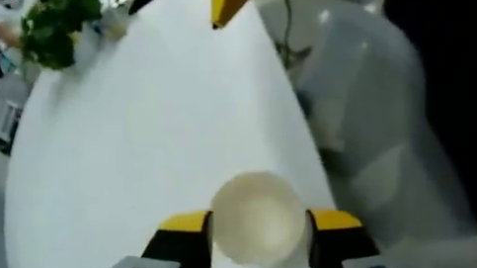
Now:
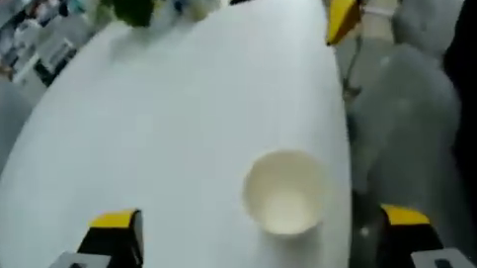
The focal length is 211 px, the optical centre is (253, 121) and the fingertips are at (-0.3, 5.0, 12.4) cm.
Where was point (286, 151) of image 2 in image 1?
[247, 172]
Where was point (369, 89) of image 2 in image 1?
[317, 49]
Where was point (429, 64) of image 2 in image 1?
[371, 16]
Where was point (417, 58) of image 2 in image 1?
[356, 13]
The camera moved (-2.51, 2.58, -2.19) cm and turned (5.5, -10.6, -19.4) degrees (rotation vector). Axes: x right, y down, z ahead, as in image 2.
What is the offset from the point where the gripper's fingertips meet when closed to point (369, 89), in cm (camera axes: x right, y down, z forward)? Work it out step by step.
Match in image 1: (317, 49)
Lens distortion: too large to triangulate
Depth by eye ~ 28.9 cm
Right of the camera ~ 18.0 cm
Down from the camera ~ -5.0 cm
From the fingertips = (right, down, depth) - fingertips = (18.0, -5.0, 28.9) - (-0.3, 5.0, 12.4) = (18.3, -10.0, 16.5) cm
Between the fingers? no
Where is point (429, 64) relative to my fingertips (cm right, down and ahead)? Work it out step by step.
Match in image 1: (371, 16)
Lens distortion: too large to triangulate
Depth by eye ~ 18.6 cm
Right of the camera ~ 21.7 cm
Down from the camera ~ -7.1 cm
From the fingertips = (right, down, depth) - fingertips = (21.7, -7.1, 18.6) - (-0.3, 5.0, 12.4) = (22.0, -12.1, 6.2) cm
Between the fingers? no
